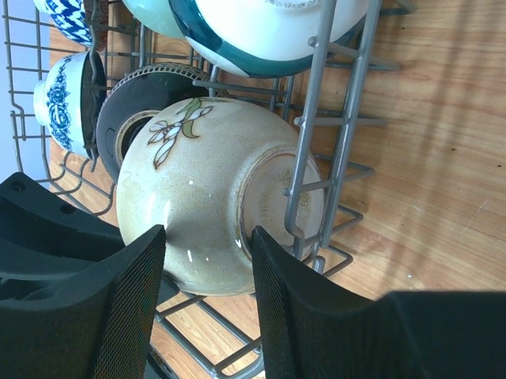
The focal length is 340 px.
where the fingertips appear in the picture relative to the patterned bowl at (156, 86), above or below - below
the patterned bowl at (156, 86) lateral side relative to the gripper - left
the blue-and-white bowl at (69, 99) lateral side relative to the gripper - left
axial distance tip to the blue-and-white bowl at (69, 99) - 19.0 cm
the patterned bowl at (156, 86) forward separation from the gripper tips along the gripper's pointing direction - 11.4 cm
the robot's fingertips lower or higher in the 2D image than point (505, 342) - higher
